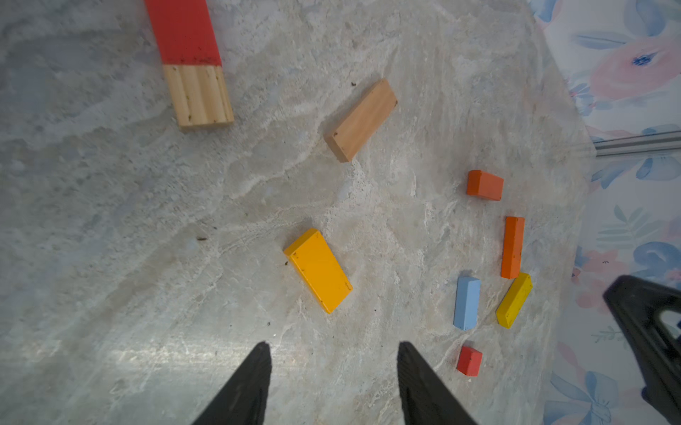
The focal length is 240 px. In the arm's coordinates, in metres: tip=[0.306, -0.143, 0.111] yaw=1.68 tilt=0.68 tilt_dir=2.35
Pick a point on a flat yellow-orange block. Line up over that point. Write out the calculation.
Flat yellow-orange block: pixel (318, 270)
Spot straight below the gripper: (266, 282)
Offset right in the picture ≈ 0.035 m
Offset up in the picture ≈ 0.006 m
Picture right, in the arm's axes = (cos(yaw), sin(yaw)) = (cos(1.68), sin(1.68)) = (-0.109, 0.994)
Picture up, in the arm's axes = (-sin(yaw), cos(yaw)) = (-0.994, -0.109)
Move = offset right * picture right + offset up * picture up = 0.035 * (-0.109, 0.994) + 0.006 * (-0.994, -0.109) = (-0.010, 0.034) m
Target = tip + move = (0.306, -0.143) + (-0.010, 0.034) = (0.296, -0.109) m
Distance to move = sqrt((-0.010)^2 + 0.034^2) = 0.035 m
Already lined up (within 0.02 m)? 0.035 >= 0.02, so no
